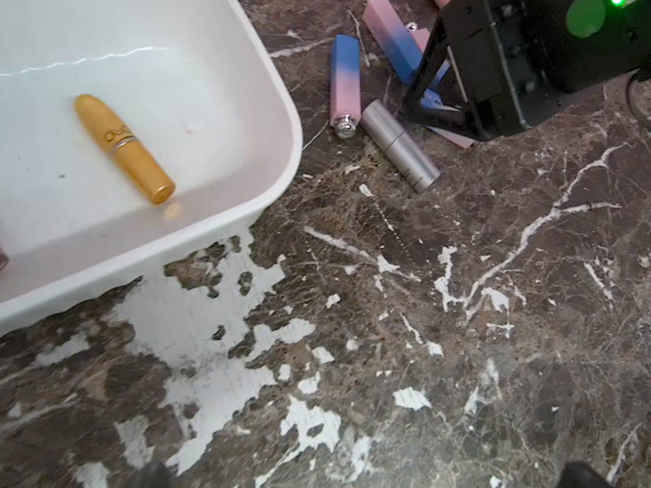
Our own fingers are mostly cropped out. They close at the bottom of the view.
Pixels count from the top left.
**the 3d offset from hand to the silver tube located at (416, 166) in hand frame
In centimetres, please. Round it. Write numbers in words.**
four centimetres right / zero centimetres up / twenty-five centimetres forward

